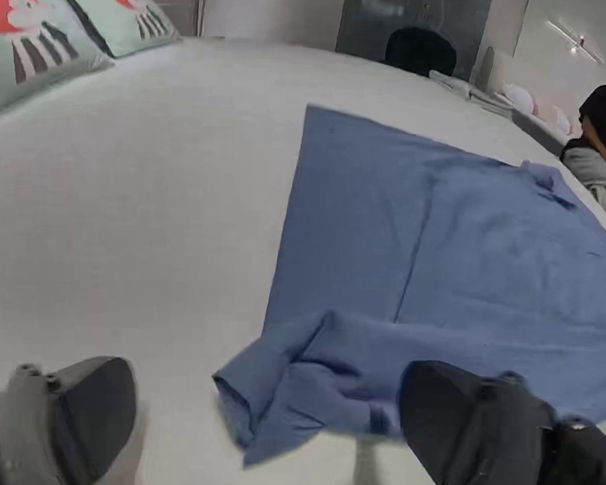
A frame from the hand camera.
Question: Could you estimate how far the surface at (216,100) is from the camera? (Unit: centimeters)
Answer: 39.7 centimeters, roughly.

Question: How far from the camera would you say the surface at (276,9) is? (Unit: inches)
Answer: Close to 83.3 inches.

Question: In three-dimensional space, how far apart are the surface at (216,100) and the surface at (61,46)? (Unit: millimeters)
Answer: About 440 millimeters apart.

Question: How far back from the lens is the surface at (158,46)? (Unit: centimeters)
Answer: Somewhere near 78.9 centimeters.

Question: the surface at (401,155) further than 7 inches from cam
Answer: yes

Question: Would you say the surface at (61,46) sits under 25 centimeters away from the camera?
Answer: no

